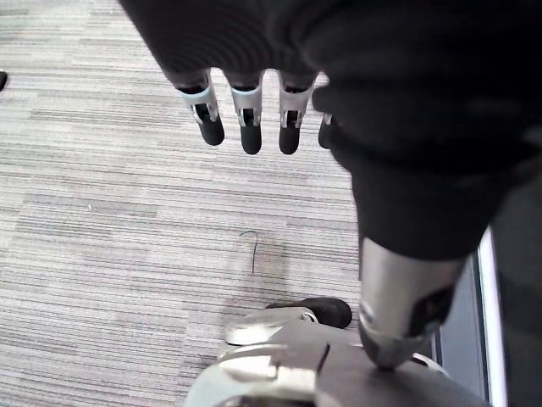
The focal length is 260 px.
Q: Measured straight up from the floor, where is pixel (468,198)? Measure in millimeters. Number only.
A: 544
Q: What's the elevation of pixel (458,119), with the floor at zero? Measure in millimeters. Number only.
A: 555
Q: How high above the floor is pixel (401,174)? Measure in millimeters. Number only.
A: 544
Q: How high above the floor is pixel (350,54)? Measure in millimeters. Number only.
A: 557
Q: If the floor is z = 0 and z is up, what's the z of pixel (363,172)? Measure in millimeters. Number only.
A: 539
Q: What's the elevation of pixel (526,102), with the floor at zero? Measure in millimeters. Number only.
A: 557
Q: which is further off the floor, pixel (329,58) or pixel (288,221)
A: pixel (329,58)
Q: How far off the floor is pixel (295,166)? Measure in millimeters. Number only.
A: 0
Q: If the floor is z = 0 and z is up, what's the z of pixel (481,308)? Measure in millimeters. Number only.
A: 159
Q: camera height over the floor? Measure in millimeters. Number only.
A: 601
